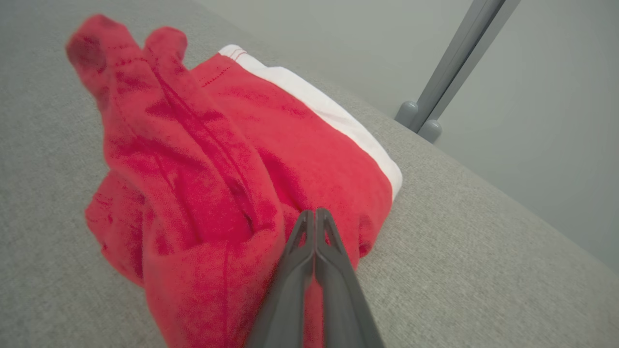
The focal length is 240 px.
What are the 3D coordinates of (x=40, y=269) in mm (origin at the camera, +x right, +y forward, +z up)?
(-131, 111, -37)

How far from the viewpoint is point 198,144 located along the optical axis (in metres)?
0.086

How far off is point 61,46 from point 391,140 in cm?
34.2

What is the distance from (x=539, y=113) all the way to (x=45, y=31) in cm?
67.8

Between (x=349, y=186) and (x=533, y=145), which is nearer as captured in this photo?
(x=349, y=186)

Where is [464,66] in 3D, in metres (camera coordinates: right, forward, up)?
(0.276, 0.413, 0.224)

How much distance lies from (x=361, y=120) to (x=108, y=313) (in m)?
0.242

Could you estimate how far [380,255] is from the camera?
0.149 metres

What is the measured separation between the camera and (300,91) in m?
0.159

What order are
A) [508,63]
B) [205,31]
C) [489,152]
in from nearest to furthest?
[205,31]
[508,63]
[489,152]

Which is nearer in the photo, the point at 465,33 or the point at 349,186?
the point at 349,186

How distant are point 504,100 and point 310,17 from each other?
457mm

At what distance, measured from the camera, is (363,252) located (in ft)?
0.434

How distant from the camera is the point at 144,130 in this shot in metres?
0.078

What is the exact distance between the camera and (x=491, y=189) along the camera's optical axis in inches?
8.84

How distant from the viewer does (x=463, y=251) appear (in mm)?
165

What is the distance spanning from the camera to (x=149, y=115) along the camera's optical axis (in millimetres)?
79

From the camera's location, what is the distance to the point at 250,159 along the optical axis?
88mm

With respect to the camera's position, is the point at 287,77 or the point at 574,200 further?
the point at 574,200

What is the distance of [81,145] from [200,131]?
13.5 centimetres

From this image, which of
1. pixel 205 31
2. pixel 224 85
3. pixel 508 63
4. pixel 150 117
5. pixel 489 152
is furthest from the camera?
pixel 489 152

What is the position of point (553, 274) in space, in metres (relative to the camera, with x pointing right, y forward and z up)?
(0.185, 0.171, -0.061)

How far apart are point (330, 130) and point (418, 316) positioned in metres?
0.118
